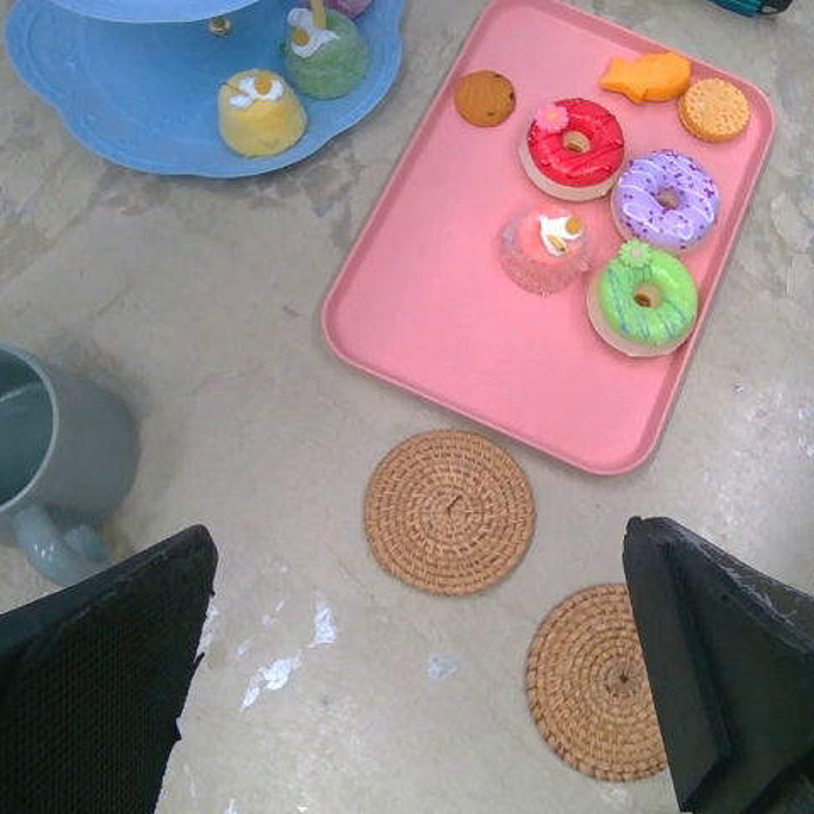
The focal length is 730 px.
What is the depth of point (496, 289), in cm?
47.0
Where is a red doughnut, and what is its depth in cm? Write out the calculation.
Position in the image: (575, 151)
Opposite edges: (523, 149), (624, 149)
Size in pixels = 624 - 523 = 101 px
Actual size ~ 6.6 cm
Distance = focal length * actual size / size in pixels = 730 * 6.6 / 101 = 47.7 cm
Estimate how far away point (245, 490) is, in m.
0.430
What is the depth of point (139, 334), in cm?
44.8
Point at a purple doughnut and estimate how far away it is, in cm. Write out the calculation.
Position in the image: (665, 173)
Opposite edges: (617, 180), (715, 219)
Size in pixels = sqrt((715 - 617)**2 + (219 - 180)**2) = 105 px
Actual size ~ 6.6 cm
Distance = focal length * actual size / size in pixels = 730 * 6.6 / 105 = 45.9 cm
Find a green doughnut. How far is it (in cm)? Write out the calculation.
Position in the image: (645, 289)
Opposite edges: (611, 344), (679, 262)
Size in pixels = sqrt((679 - 611)**2 + (344 - 262)**2) = 107 px
Actual size ~ 6.6 cm
Distance = focal length * actual size / size in pixels = 730 * 6.6 / 107 = 45.0 cm
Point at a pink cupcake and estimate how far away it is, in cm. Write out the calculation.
Position in the image: (545, 246)
Opposite edges: (508, 275), (582, 226)
Size in pixels = sqrt((582 - 508)**2 + (275 - 226)**2) = 89 px
Actual size ~ 5.4 cm
Distance = focal length * actual size / size in pixels = 730 * 5.4 / 89 = 44.3 cm
